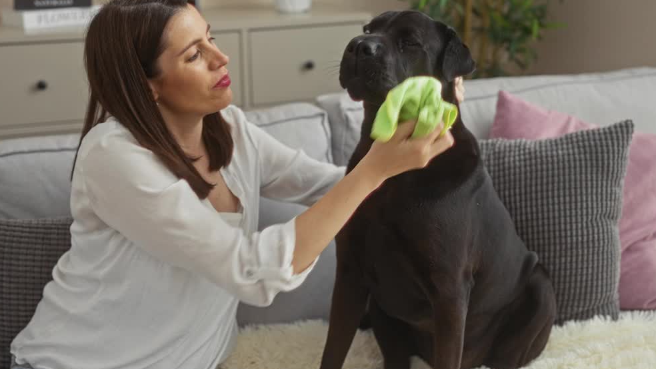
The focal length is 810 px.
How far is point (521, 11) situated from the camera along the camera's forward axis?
321cm

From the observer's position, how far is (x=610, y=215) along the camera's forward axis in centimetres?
175

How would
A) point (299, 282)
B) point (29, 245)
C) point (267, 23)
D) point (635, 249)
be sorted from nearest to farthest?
point (299, 282)
point (29, 245)
point (635, 249)
point (267, 23)

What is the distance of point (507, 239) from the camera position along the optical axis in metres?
1.51

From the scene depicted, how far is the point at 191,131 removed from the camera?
139 cm

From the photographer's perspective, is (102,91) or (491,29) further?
(491,29)

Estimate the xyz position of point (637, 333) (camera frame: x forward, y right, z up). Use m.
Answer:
(1.68, 0.63, -0.30)

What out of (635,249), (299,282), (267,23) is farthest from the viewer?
(267,23)

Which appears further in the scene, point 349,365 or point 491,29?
point 491,29

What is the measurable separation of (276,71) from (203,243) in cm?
181

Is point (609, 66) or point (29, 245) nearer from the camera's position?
point (29, 245)

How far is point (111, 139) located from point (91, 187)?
3.3 inches

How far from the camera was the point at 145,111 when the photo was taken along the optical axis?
1.26m

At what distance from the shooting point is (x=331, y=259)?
1798 mm

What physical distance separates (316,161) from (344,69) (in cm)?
34

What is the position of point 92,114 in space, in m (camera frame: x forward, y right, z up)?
(1.34, -0.39, 0.12)

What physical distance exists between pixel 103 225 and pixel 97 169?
0.45 feet

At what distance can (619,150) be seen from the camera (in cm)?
173

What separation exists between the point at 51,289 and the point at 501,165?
0.93 m

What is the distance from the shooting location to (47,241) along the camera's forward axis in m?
1.52

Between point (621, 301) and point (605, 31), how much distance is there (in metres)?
1.70

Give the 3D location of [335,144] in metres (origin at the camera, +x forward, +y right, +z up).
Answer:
(1.90, 0.02, 0.09)

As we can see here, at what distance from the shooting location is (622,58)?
3185mm
